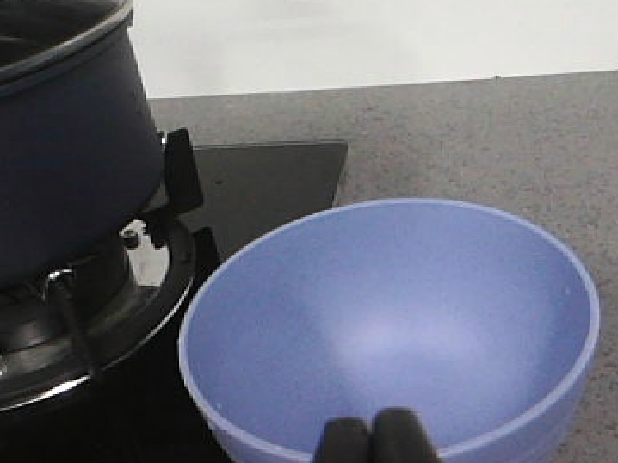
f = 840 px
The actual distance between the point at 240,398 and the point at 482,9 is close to forty-one centimetres.
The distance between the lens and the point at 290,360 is thirty-five centimetres.
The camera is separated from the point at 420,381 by thirty-six centimetres.
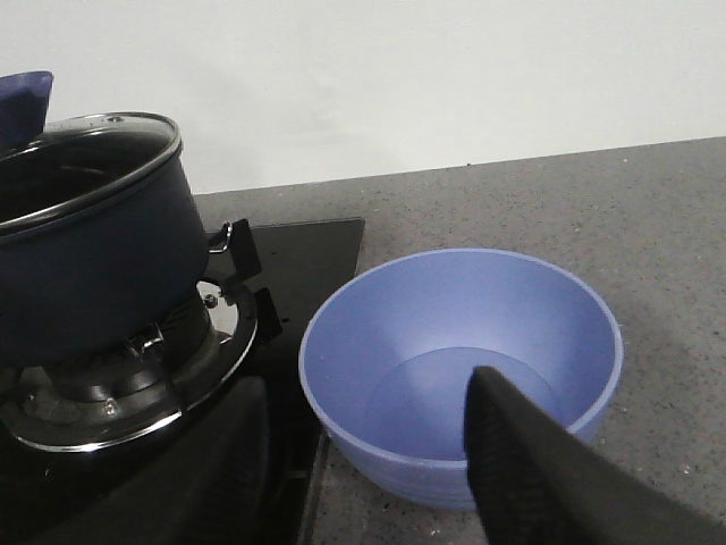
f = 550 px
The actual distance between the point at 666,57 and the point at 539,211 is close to twenty-one centimetres.
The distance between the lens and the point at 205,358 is thirty-eight centimetres.
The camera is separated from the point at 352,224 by fifty-two centimetres.
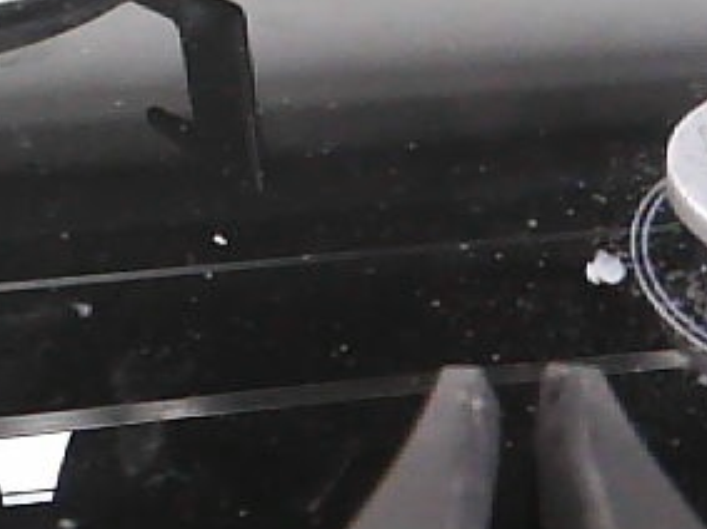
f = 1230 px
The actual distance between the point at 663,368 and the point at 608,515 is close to ten centimetres.
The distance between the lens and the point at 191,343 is nineteen centimetres.
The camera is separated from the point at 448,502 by eight centimetres.
